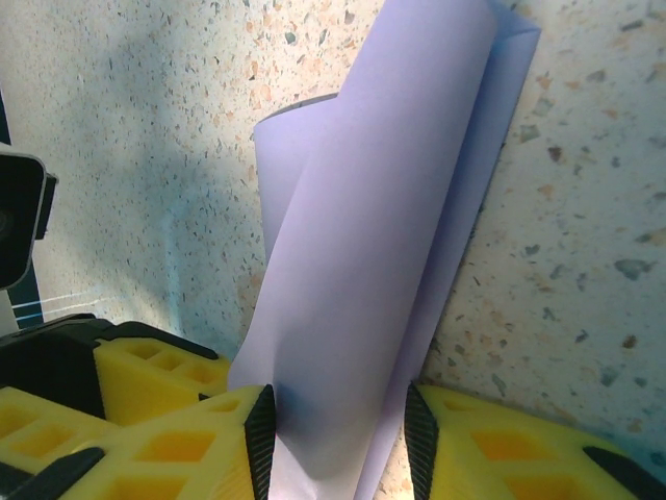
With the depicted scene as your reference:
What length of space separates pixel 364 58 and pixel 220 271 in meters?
0.105

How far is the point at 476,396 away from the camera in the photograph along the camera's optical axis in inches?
3.32

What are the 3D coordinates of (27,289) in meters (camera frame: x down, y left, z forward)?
(0.050, 0.441, 0.579)

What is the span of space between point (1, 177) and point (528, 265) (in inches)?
5.45

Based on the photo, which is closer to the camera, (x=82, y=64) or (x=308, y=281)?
(x=308, y=281)

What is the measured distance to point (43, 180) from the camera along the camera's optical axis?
127 millimetres

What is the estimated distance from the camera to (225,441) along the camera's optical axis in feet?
0.215

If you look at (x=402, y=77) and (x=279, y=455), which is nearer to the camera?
(x=402, y=77)

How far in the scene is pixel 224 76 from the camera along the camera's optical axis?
0.432ft

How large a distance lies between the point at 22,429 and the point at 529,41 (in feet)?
0.428

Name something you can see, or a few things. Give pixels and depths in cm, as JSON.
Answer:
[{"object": "speckled table", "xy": [583, 208], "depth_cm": 6.5}]

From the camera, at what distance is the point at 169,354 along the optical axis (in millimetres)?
138

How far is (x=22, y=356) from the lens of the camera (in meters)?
0.128

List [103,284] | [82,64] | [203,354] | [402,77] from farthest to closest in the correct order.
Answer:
1. [103,284]
2. [82,64]
3. [203,354]
4. [402,77]

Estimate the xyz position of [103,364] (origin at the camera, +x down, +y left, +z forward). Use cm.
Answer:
(3.5, 7.4, 12.9)

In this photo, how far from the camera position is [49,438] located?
9.3cm

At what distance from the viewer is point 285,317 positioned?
0.090 meters

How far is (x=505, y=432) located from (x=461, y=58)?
0.063m
